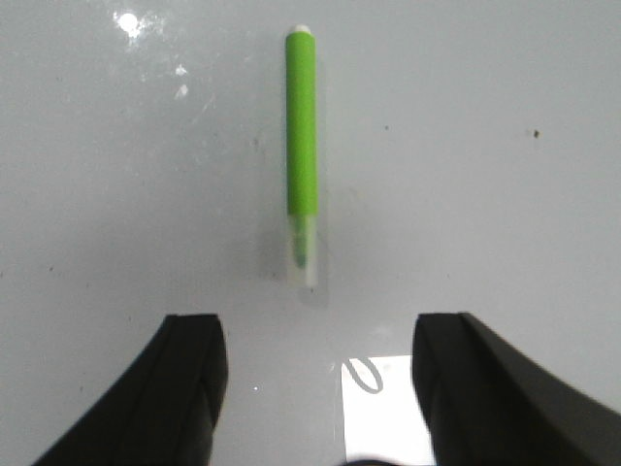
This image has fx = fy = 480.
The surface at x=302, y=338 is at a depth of 25 cm.
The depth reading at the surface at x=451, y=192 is 25 cm.
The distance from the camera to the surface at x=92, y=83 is 26 cm.
